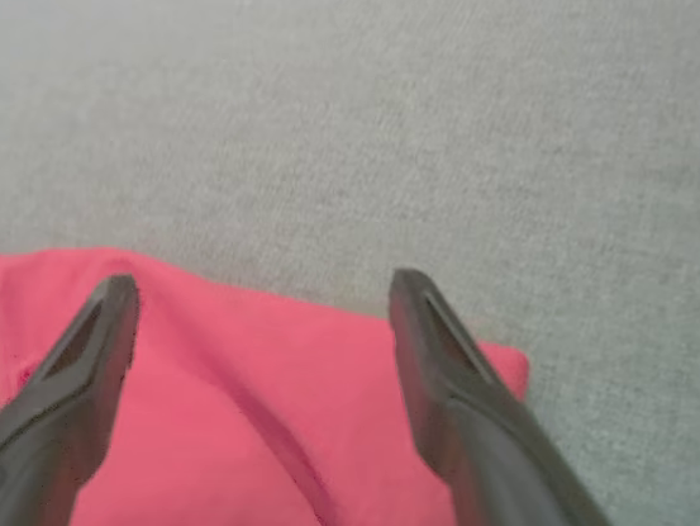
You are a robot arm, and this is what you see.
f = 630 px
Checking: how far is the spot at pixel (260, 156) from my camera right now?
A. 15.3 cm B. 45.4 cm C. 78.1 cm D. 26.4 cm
D.

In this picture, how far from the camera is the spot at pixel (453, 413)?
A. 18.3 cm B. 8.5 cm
B.

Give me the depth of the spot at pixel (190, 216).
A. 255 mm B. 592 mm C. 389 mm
A.

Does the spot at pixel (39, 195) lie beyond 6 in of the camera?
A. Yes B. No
A.

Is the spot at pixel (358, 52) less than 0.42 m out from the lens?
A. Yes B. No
A.

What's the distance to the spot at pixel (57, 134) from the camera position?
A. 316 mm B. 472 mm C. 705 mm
A.

